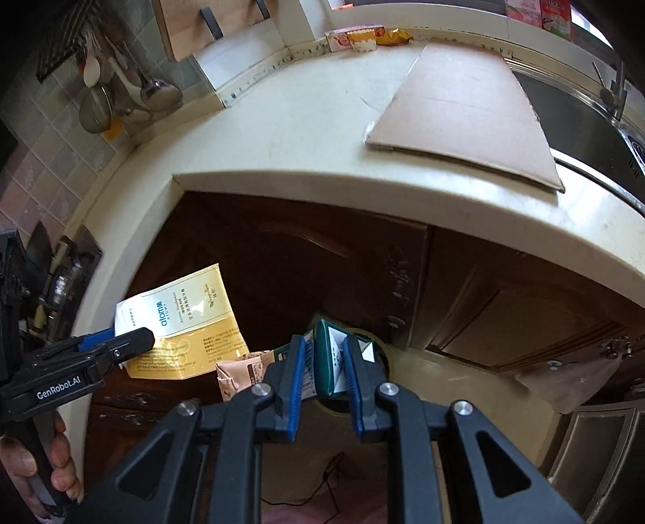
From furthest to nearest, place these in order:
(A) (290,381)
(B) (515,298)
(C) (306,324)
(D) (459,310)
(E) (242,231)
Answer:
(C) (306,324)
(E) (242,231)
(D) (459,310)
(B) (515,298)
(A) (290,381)

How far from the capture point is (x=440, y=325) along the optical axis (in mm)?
432

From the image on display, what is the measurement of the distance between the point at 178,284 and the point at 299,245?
0.649ft

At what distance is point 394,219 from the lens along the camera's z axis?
0.195m

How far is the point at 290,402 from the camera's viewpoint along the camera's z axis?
0.076 m

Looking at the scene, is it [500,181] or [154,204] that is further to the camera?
[154,204]

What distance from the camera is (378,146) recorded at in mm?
176

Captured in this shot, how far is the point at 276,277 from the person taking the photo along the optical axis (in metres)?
0.622

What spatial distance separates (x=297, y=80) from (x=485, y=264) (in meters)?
0.407

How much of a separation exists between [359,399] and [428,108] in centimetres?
24.2

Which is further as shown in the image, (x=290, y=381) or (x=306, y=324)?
(x=306, y=324)

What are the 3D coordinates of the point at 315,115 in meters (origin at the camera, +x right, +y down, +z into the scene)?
(-0.009, -0.182, 0.235)

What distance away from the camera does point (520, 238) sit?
0.435 ft

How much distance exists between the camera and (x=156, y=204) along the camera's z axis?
0.283 m

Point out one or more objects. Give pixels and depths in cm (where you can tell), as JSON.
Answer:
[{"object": "steel sink", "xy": [584, 117]}, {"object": "crumpled peach wrapper", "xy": [241, 372], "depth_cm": 13.8}, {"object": "cardboard sheet", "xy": [463, 108], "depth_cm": 16.8}, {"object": "cream counter", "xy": [306, 133], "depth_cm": 21.9}, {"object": "yellow wrapper", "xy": [395, 37]}, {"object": "paper cup", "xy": [363, 40]}]

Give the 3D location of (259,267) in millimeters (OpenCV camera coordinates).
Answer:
(-146, -22, 558)

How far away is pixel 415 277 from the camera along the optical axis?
0.895 feet

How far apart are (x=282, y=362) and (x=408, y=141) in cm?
17.5
